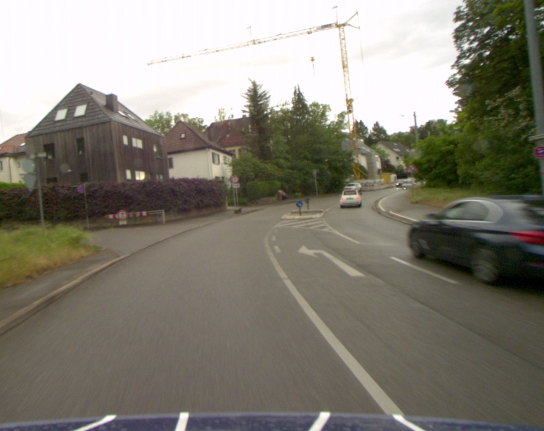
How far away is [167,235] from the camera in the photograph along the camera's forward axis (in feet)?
58.2

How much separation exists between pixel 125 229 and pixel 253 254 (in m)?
13.9

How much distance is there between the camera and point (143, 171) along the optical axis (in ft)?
114

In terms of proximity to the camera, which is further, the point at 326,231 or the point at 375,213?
the point at 375,213

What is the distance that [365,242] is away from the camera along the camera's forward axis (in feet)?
47.7

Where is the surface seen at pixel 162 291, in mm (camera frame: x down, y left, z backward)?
(1391, 2042, -7450)

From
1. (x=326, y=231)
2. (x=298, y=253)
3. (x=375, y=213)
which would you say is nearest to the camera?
(x=298, y=253)

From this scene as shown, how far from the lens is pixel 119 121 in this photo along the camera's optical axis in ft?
101

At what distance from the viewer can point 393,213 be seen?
26.2 m

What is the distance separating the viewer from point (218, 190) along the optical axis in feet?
115

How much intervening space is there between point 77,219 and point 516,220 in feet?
79.1

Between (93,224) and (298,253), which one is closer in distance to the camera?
(298,253)

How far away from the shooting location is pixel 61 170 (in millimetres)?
31082

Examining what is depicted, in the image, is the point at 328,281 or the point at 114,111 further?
the point at 114,111

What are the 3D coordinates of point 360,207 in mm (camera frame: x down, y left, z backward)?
(-643, -6507, -35281)

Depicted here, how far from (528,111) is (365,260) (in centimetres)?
1894

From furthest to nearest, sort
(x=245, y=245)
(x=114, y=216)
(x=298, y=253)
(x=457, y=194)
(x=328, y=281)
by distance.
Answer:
(x=457, y=194) → (x=114, y=216) → (x=245, y=245) → (x=298, y=253) → (x=328, y=281)

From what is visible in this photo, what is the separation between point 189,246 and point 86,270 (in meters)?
4.70

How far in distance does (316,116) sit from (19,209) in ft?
173

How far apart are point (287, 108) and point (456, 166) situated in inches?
1824

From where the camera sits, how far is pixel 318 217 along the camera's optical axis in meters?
26.3

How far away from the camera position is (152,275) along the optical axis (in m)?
9.08

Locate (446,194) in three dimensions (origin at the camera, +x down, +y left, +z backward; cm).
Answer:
(-141, -1112, -3075)
